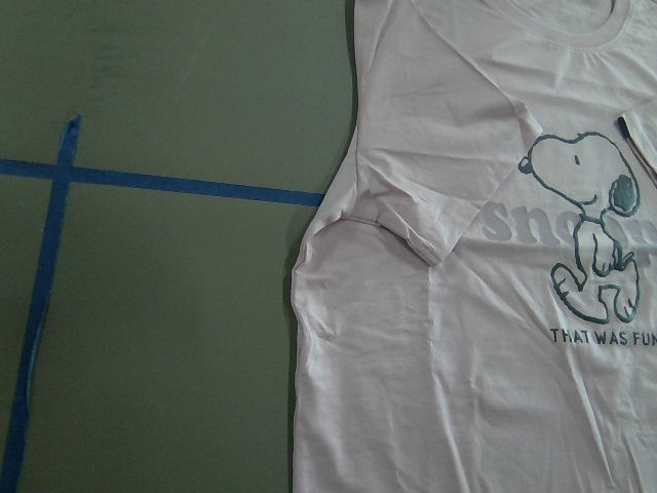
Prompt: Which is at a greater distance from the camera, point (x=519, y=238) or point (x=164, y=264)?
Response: It's point (x=519, y=238).

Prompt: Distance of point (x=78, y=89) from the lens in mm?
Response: Maybe 321 millimetres.

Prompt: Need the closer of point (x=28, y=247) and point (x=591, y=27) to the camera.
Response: Point (x=28, y=247) is closer to the camera.

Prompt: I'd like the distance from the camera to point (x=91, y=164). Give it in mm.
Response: I'd estimate 311 millimetres.

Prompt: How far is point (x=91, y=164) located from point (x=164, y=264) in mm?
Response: Looks like 81 millimetres.

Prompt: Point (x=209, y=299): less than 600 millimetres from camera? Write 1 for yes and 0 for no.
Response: 1

